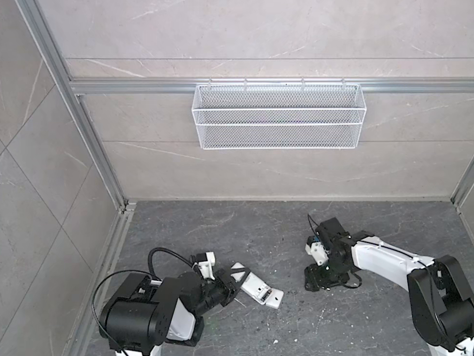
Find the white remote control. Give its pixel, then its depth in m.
(254, 285), 0.941 m
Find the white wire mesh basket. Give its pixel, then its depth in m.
(333, 120), 0.899 m
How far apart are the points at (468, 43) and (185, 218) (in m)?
0.94
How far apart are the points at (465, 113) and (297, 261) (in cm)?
64.4
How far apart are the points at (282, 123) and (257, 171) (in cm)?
29.4
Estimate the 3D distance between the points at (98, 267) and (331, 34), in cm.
94.5
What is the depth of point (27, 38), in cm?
81.3
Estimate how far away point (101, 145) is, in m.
1.08
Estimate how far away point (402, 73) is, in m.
0.93
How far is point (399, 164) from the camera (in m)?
1.15
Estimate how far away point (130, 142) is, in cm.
108.8
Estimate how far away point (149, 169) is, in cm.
115.6
